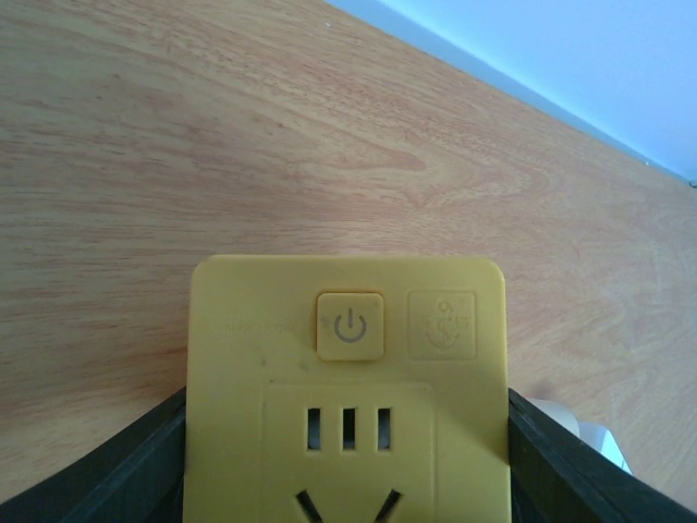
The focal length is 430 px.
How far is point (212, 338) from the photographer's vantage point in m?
0.077

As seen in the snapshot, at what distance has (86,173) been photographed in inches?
4.50

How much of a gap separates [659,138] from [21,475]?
60.8 cm

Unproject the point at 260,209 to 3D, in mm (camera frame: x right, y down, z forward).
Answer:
(-29, -17, 148)

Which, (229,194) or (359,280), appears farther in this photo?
(229,194)

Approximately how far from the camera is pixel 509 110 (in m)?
0.290

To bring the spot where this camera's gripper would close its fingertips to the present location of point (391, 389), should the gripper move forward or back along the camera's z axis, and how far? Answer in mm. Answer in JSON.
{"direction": "back", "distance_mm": 18}

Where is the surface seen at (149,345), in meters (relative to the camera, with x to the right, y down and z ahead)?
(-0.054, 0.024, 0.118)

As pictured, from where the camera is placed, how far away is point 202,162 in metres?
0.137

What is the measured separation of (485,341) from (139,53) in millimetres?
128

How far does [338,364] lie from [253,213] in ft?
0.270

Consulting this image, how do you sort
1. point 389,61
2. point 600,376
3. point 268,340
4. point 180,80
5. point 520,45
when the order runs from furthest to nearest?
point 600,376, point 520,45, point 389,61, point 180,80, point 268,340

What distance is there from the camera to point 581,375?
0.963ft

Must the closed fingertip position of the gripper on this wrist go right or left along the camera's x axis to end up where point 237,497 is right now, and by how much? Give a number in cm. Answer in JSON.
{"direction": "left", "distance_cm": 1.9}

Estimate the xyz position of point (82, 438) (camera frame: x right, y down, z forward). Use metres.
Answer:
(-0.065, 0.044, 0.104)

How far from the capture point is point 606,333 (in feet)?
1.102

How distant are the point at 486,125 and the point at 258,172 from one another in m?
0.172

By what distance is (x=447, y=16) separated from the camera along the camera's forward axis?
0.243m

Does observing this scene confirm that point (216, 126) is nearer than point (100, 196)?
No

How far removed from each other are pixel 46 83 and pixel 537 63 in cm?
29.8

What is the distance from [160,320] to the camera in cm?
12.0

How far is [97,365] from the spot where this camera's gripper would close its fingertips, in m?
0.066

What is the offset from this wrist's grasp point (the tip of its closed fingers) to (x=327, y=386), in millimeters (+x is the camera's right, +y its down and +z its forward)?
(-4, -11, -18)

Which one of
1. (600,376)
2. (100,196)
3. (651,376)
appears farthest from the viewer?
(651,376)

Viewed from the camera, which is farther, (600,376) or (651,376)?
(651,376)

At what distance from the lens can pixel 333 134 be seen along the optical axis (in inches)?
6.98
